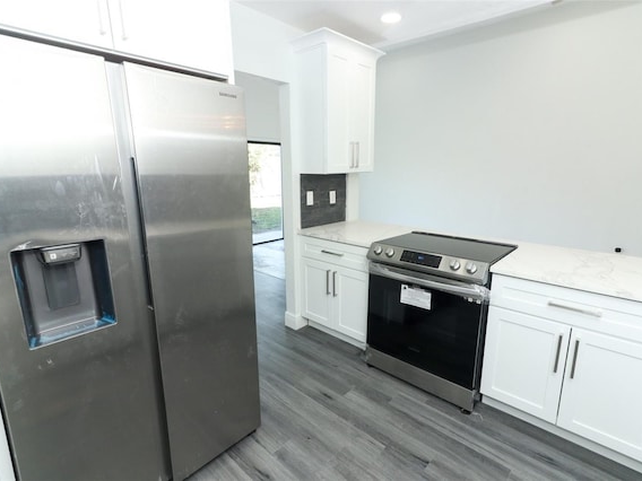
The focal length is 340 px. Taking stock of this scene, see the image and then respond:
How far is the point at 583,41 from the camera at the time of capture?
9.98 ft

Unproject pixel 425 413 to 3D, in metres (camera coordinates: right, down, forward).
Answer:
(0.66, 1.09, 2.08)

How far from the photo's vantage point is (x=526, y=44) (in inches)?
133

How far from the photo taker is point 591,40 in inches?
118

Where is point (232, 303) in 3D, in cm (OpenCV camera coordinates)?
(-43, 31, 165)

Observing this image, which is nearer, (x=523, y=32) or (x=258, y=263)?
(x=523, y=32)

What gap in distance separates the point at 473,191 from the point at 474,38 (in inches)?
66.3

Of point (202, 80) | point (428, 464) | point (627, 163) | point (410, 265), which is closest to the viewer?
point (202, 80)

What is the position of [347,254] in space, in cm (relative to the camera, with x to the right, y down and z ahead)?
(21, 11, 264)

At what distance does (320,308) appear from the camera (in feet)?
9.76

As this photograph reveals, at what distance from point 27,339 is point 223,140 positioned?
1005 mm

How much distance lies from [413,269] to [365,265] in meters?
0.45

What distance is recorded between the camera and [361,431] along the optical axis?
1.95 meters

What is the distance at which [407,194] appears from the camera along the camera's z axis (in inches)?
184

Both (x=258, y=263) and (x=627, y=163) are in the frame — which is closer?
(x=627, y=163)

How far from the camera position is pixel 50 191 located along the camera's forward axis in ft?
3.63

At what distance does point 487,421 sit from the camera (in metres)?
2.01

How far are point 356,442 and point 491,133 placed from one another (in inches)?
137

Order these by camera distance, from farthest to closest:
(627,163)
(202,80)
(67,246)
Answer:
(627,163), (202,80), (67,246)

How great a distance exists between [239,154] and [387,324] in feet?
5.15

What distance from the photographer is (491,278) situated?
6.35ft

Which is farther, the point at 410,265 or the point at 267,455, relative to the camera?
the point at 410,265

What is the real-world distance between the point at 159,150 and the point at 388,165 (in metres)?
3.95
